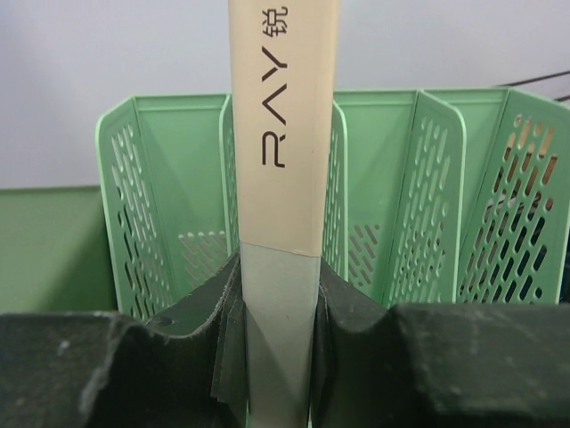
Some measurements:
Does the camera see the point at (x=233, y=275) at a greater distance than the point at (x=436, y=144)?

No.

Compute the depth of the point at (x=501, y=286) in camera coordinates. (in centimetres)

31.9 centimeters.

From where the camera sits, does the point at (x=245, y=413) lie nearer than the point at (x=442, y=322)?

No.

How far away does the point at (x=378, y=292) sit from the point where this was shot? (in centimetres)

40.0 centimeters.

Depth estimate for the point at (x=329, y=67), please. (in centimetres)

7.1 centimeters.

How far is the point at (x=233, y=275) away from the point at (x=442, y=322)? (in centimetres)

8.2 centimeters.

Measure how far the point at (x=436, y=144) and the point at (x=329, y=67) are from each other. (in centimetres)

22.0 centimeters.

